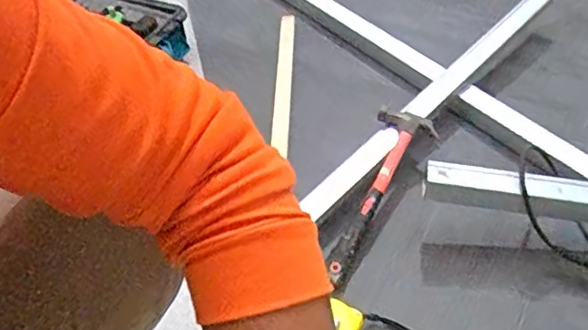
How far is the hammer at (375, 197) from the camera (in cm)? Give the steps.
Edges: (432, 122), (329, 275)
Actual span parallel to the image plane: about 26.2 cm
Span in pixels = sqrt((432 - 329)^2 + (275 - 122)^2) = 184 px
Focal length: about 570 px
Distance from the camera = focal length * actual span / span in pixels = 570 * 26.2 / 184 = 81.2 cm
